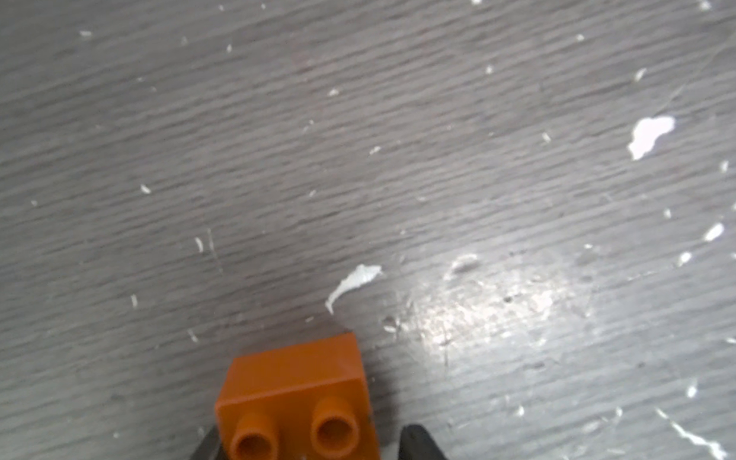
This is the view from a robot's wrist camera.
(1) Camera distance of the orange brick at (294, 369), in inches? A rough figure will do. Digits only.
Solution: 3
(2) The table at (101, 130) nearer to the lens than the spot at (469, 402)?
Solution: Yes.
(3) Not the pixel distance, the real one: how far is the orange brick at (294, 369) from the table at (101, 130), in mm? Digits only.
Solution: 66
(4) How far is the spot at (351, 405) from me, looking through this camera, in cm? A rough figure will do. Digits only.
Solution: 8
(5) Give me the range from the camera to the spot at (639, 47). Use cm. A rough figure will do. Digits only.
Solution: 10
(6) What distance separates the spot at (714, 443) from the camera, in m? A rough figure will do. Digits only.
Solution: 0.12
